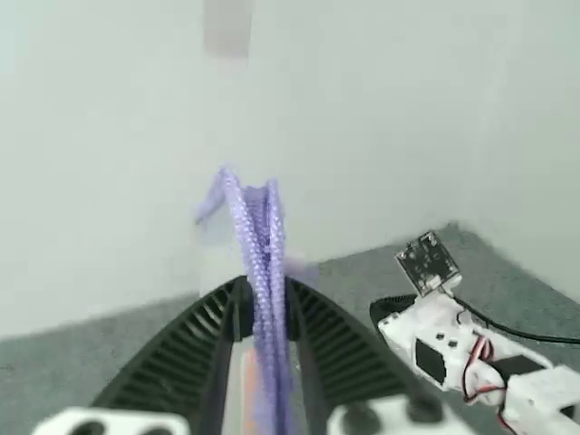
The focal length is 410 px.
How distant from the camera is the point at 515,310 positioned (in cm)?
67.7

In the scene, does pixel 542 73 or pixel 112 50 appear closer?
pixel 112 50

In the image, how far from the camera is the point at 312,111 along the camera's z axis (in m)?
0.634

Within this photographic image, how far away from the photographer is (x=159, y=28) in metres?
0.465

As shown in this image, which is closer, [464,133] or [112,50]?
[112,50]

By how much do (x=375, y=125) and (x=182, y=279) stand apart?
1.350 feet

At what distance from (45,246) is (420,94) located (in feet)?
2.065

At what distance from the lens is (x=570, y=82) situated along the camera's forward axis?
2.280 feet

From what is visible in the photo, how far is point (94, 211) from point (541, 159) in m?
0.761

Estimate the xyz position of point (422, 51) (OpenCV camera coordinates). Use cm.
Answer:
(23.0, -26.4, 67.6)

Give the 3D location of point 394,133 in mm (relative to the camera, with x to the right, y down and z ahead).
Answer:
(202, -141, 736)

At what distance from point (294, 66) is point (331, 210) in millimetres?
272

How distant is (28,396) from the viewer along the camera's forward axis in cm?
46.3

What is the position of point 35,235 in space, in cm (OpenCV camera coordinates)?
(-30.3, 2.7, 51.0)

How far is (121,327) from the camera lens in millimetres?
562

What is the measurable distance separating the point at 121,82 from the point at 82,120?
0.061 metres

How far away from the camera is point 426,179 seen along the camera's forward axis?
2.789ft

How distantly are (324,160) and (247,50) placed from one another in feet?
0.753

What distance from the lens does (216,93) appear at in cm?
54.7

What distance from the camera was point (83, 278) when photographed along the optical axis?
57.0 cm

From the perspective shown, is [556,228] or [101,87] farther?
[556,228]
